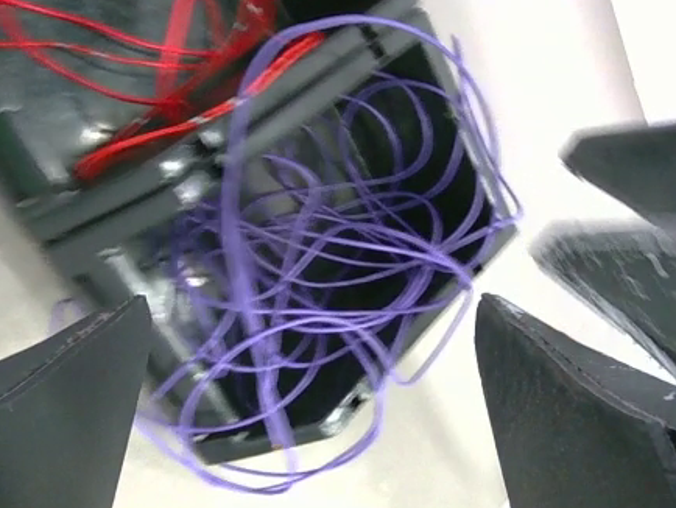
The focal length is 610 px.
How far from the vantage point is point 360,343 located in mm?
261

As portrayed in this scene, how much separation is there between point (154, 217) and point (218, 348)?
0.068 m

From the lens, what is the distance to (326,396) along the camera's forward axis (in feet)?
0.821

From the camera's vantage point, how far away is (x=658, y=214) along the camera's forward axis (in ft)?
0.695

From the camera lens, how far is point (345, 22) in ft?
0.769

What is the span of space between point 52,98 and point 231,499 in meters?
0.209

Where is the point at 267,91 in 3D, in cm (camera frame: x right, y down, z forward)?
(-2.5, -5.8, 21.3)

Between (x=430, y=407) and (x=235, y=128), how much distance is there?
251 mm

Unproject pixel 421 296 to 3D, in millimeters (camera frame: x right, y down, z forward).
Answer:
(37, 19, 280)

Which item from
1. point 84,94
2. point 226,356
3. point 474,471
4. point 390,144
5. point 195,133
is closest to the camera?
point 195,133

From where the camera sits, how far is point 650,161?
205 millimetres

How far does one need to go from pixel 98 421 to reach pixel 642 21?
1.815 ft

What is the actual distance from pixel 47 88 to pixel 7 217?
5.5 centimetres

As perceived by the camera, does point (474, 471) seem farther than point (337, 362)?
Yes

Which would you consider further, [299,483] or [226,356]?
[299,483]

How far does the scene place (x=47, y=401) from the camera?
0.092 metres

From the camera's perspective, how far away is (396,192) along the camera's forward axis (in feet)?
1.034

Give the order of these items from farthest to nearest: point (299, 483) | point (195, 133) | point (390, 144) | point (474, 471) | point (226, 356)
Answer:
point (474, 471) > point (299, 483) > point (390, 144) > point (226, 356) > point (195, 133)

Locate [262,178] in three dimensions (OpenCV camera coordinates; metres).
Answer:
(-0.038, -0.037, 0.299)

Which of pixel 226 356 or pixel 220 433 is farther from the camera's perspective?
pixel 220 433

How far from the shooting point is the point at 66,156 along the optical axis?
246 mm

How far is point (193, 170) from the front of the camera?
19.8 cm

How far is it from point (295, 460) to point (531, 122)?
28.1cm
